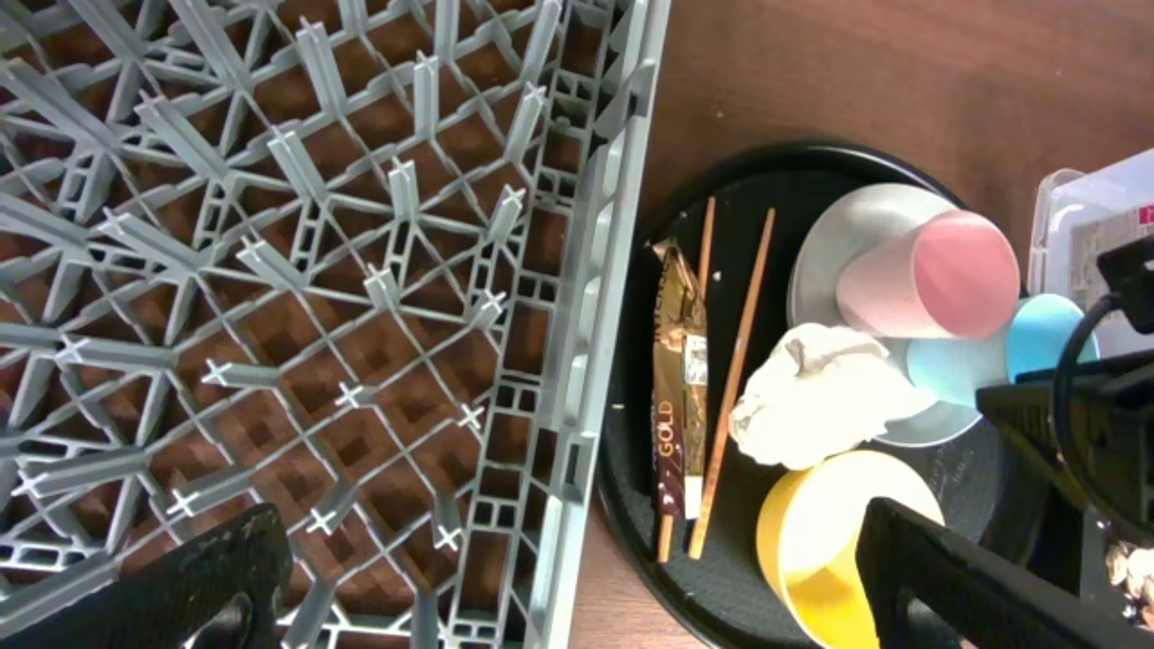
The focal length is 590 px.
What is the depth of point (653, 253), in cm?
37.8
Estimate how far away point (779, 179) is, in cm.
41.8
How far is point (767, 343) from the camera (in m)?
0.40
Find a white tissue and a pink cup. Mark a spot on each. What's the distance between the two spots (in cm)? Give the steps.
White tissue: at (823, 397), depth ≈ 35.2 cm
Pink cup: at (927, 287), depth ≈ 33.4 cm
Offset across the image ≈ 8.4 cm
Depth offset = 35.2 − 33.4 = 1.8 cm
Distance = √(offset across the image² + depth offset²) = √(8.4² + 1.8²) = 8.6 cm
